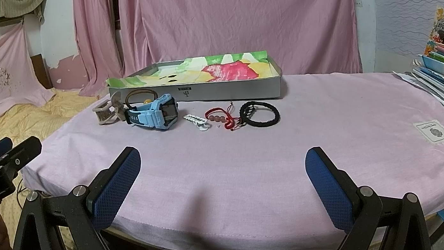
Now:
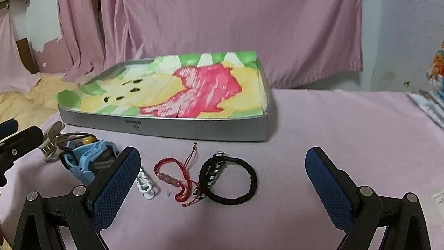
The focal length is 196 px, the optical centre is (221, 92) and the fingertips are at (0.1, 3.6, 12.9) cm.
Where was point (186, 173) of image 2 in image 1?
[229, 115]
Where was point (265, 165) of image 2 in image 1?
[282, 108]
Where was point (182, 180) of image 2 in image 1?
[227, 117]
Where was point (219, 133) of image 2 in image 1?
[248, 92]
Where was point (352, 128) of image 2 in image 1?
[344, 92]
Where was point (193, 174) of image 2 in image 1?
[234, 115]
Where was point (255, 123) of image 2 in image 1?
[273, 82]
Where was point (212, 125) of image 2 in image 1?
[243, 85]
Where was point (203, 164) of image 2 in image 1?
[241, 107]
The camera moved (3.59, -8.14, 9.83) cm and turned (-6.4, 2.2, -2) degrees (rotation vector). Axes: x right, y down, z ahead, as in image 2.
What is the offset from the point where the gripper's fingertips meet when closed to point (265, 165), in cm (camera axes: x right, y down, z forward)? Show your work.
Match in image 1: (282, 108)
Lens distortion: small
Without the rotation = (282, 108) rotated by (6.4, -2.2, 2) degrees = (273, 88)
Shift in y = 88 - 165 = -77 px
Pixels from centre = 88 - 92 = -4 px
Depth = (focal length * move down - pixels from centre * move ahead) / shift = (196 * (-8.14) - (-4) * 9.83) / (-77) = (-1595.44 - (-39.32)) / (-77) = -1556.12 / (-77) = 20.2 cm
Right of the camera ≈ 4.9 cm
Down from the camera ≈ 8.0 cm
Offset = (right, down, depth) - fingertips = (4.9, 8.0, 20.2) - (0.1, 3.6, 12.9) = (4.8, 4.4, 7.3) cm
Between the fingers? no
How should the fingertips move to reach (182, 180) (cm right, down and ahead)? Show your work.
Match in image 1: (227, 117)
Lens distortion: too large to triangulate
Depth ≈ 18.1 cm
Right of the camera ≈ -3.9 cm
Down from the camera ≈ 8.8 cm
Offset = (right, down, depth) - fingertips = (-3.9, 8.8, 18.1) - (0.1, 3.6, 12.9) = (-4.0, 5.2, 5.2) cm
Between the fingers? no
